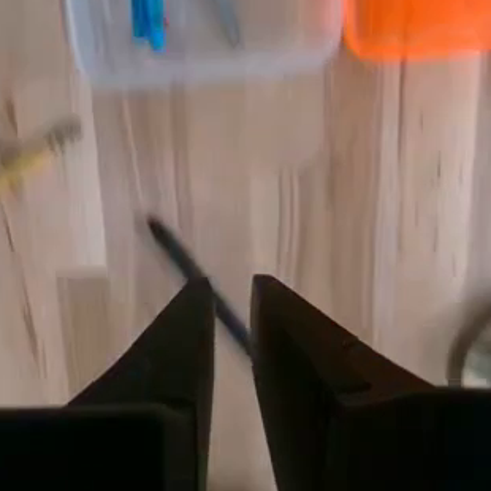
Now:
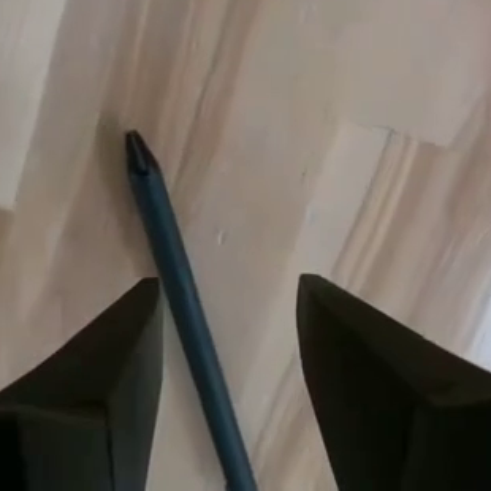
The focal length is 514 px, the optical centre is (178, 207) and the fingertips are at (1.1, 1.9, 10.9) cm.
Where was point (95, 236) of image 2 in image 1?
[150, 273]
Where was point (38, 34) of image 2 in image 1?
[92, 193]
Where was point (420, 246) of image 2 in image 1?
[321, 220]
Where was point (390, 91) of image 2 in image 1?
[271, 149]
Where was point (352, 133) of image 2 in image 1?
[259, 183]
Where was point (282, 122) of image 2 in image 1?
[221, 186]
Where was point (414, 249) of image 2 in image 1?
[318, 223]
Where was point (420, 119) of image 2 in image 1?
[293, 154]
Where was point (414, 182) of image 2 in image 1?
[303, 189]
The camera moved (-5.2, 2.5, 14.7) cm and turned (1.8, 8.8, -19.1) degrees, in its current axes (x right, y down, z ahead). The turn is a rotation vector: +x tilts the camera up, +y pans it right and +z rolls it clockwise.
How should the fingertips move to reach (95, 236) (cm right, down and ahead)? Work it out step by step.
Same point in image 1: (150, 273)
Lens distortion: small
Corrected for the turn = (150, 273) rotated by (-1.8, -8.8, 19.1) degrees = (47, 264)
Disparity in x = 47 - 95 = -48 px
Pixels from centre = 47 - 178 = -131 px
Depth = (focal length · move right - pixels from centre · move ahead) / disparity = (514 · (-5.2) - (-131) · 14.7) / (-48) = (-2672.8 - (-1925.7)) / (-48) = -747.1 / (-48) = 15.6 cm
Right of the camera = (x - centre x) · depth / focal length = (95 - 178) · 15.6 / 514 = -2.5 cm
Down from the camera = (y - centre y) · depth / focal length = (236 - 207) · 15.6 / 514 = 0.9 cm
Offset = (right, down, depth) - fingertips = (-2.5, 0.9, 15.6) - (1.1, 1.9, 10.9) = (-3.6, -1.0, 4.7) cm
Between the fingers? no
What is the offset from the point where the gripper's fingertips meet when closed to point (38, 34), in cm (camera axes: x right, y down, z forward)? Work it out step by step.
Same point in image 1: (92, 193)
Lens distortion: small
Corrected for the turn = (92, 193) rotated by (-1.8, -8.8, 19.1) degrees = (17, 167)
Disparity in y = 167 - 34 = 133 px
Pixels from centre = 167 - 207 = -40 px
Depth = (focal length · move down - pixels from centre · move ahead) / disparity = (514 · 2.5 - (-40) · 14.7) / 133 = (1285 - (-588)) / 133 = 1873 / 133 = 14.1 cm
Right of the camera = (x - centre x) · depth / focal length = (38 - 178) · 14.1 / 514 = -3.8 cm
Down from the camera = (y - centre y) · depth / focal length = (34 - 207) · 14.1 / 514 = -4.7 cm
Offset = (right, down, depth) - fingertips = (-3.8, -4.7, 14.1) - (1.1, 1.9, 10.9) = (-4.9, -6.6, 3.2) cm
Between the fingers? no
